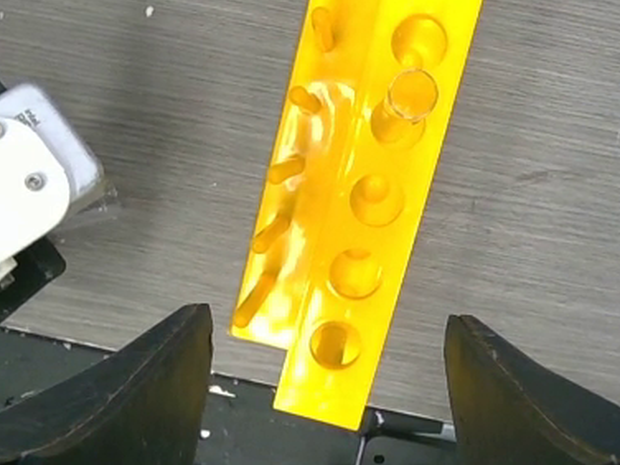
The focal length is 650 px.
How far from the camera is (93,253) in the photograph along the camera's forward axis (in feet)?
1.209

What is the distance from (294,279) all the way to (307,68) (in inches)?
4.32

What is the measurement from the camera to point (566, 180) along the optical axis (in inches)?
13.44

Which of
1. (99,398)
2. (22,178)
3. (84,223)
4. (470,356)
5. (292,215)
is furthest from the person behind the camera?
(84,223)

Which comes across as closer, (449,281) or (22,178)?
(22,178)

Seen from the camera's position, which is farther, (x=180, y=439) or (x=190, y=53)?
(x=190, y=53)

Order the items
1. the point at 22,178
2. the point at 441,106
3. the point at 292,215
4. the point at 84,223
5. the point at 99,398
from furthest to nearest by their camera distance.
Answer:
the point at 84,223
the point at 292,215
the point at 441,106
the point at 22,178
the point at 99,398

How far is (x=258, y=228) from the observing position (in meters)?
0.353

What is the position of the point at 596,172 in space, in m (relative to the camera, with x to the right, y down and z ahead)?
(0.153, -0.032, 0.340)

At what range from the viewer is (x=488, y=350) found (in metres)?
0.112

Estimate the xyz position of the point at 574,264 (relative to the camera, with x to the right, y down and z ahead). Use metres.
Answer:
(0.145, 0.018, 0.348)

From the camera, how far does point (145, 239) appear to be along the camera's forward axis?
365mm

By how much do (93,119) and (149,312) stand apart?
0.111 m

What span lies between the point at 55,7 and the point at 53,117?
169 mm

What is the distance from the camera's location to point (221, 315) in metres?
0.368

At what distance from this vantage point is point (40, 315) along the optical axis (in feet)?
1.236

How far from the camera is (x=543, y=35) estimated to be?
332mm

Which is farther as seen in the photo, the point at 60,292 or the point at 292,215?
the point at 60,292

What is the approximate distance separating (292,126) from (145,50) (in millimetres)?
89

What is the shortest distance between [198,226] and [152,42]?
0.101 meters

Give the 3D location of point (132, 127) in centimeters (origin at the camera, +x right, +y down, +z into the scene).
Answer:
(-9.6, -5.7, 35.6)

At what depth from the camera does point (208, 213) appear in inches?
14.17

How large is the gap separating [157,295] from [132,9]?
0.511ft
